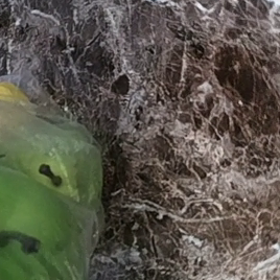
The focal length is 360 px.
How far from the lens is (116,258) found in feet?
0.913

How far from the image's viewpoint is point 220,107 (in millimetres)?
249

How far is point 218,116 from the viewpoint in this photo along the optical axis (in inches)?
9.80

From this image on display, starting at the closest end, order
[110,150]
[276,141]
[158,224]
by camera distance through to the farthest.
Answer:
[276,141] < [158,224] < [110,150]

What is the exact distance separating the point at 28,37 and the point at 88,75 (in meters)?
0.084

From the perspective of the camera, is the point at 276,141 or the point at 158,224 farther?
the point at 158,224

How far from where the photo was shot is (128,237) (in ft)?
0.901

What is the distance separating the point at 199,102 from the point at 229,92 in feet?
0.077

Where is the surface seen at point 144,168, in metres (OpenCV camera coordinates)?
(0.004, 0.022, 0.271)

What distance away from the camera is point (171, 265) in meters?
0.258

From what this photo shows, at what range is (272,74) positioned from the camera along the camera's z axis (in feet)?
0.767

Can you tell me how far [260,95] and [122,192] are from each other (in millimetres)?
127

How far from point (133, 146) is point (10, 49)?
0.549 ft

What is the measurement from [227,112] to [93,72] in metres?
0.116

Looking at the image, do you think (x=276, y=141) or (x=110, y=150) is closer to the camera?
(x=276, y=141)

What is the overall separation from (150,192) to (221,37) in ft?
0.414

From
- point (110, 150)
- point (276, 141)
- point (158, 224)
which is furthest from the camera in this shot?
point (110, 150)

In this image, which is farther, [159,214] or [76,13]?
[76,13]

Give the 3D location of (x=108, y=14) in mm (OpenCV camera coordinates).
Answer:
(-23, -105, 290)

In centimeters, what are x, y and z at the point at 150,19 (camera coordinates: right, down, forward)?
(1.1, -9.5, 27.4)

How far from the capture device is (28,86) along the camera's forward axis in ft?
1.067

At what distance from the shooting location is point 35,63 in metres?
0.323

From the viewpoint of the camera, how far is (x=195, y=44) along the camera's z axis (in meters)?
0.258
